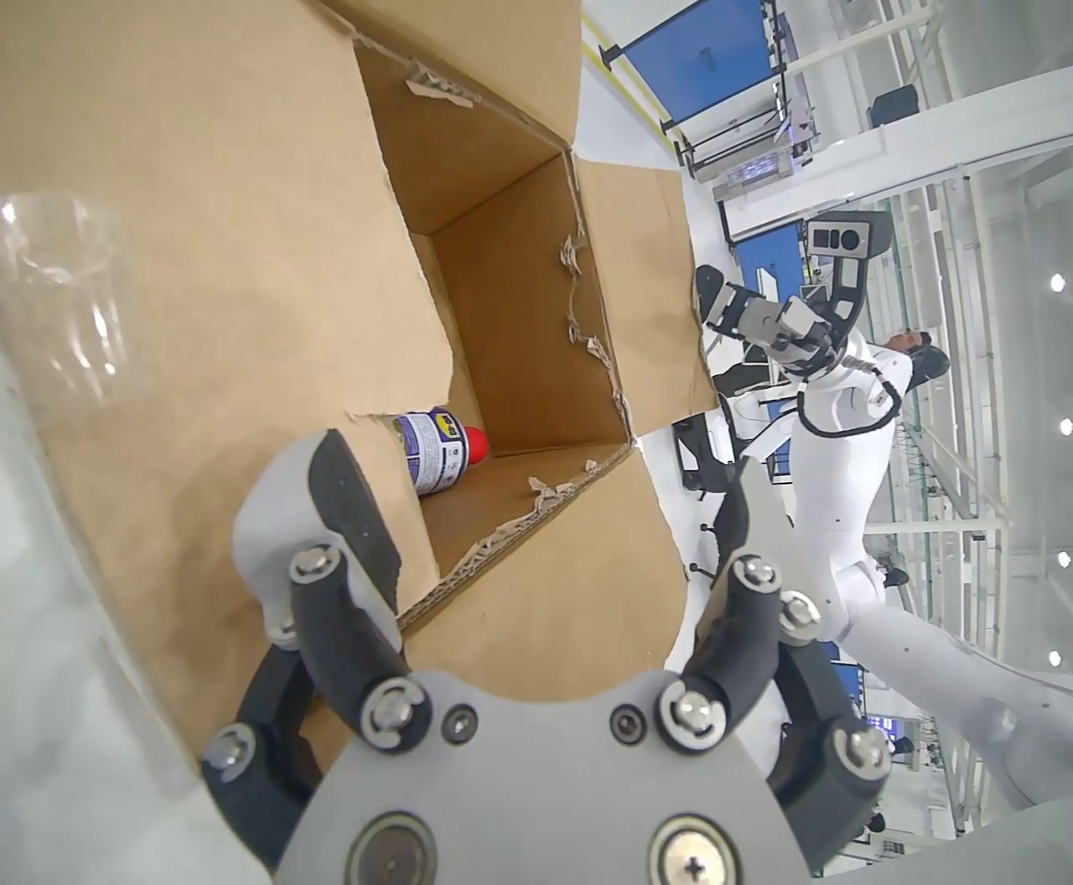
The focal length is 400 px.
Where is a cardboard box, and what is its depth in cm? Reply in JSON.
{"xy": [348, 183], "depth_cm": 13.7}
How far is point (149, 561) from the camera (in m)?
0.090
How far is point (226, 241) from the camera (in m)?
0.107
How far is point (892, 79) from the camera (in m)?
4.298
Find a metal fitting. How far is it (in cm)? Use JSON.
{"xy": [694, 720], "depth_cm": 5.6}
